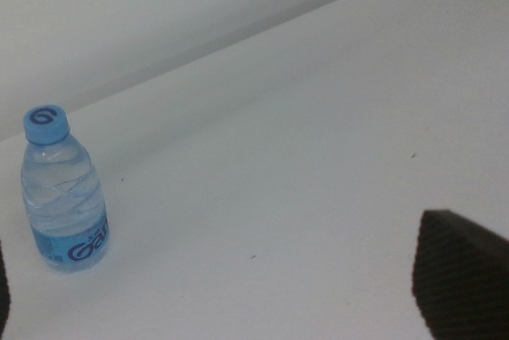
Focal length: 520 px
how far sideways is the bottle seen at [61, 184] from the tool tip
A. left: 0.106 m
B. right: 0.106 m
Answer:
A
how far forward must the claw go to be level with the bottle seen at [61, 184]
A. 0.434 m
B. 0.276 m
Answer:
B
